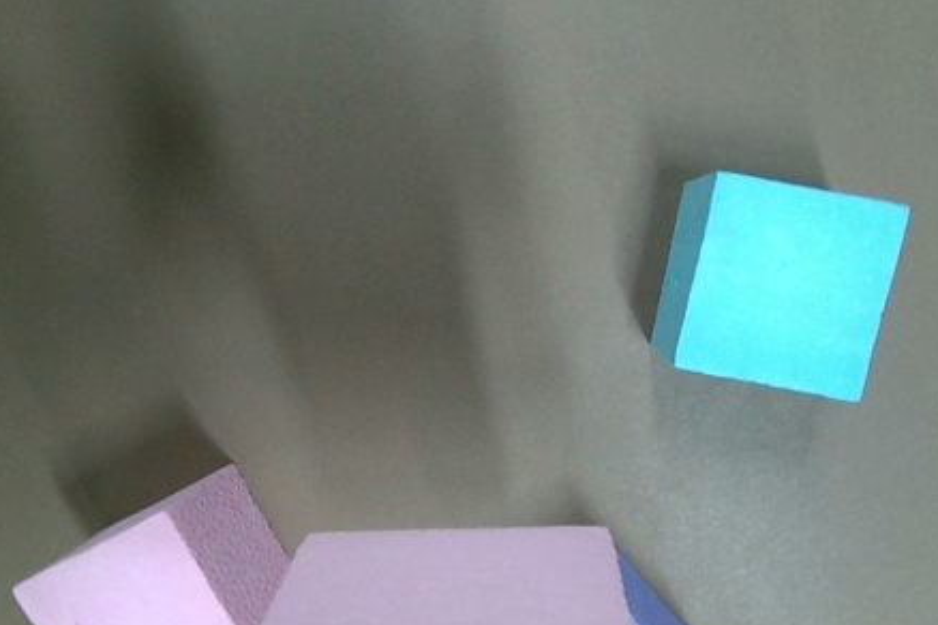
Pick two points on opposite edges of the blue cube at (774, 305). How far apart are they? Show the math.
True size ≈ 6.0 cm
Edges: (760, 382), (797, 186)
Size in the image = sqrt((797 - 760)^2 + (382 - 186)^2) = 199 px
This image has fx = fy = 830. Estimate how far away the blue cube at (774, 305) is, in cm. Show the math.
Depth = focal length * true size / size in the image = 830 * 6.0 / 199 = 25.0 cm
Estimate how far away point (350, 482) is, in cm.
32.5
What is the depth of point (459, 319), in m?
0.313
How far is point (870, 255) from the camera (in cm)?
24.8
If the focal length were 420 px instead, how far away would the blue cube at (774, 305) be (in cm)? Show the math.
Depth = focal length * true size / size in the image = 420 * 6.0 / 199 = 12.7 cm
